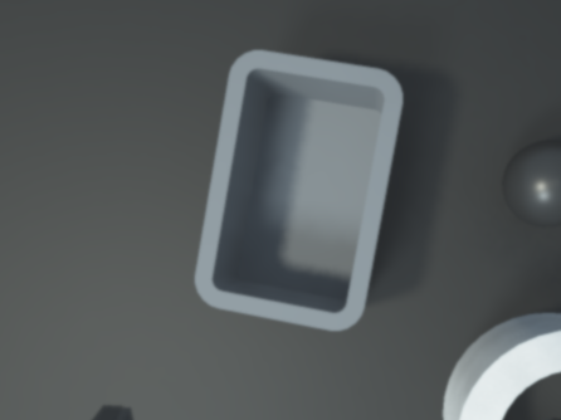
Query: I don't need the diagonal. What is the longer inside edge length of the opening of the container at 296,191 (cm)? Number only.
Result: 10.2
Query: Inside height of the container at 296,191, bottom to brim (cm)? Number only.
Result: 4.7
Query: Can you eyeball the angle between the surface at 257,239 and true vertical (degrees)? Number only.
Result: 90
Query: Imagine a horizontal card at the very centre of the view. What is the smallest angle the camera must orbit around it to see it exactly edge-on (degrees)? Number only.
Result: 80
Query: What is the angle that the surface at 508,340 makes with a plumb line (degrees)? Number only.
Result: 0
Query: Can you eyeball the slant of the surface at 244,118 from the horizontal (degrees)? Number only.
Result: 89
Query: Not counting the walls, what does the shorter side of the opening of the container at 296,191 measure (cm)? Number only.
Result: 6.3
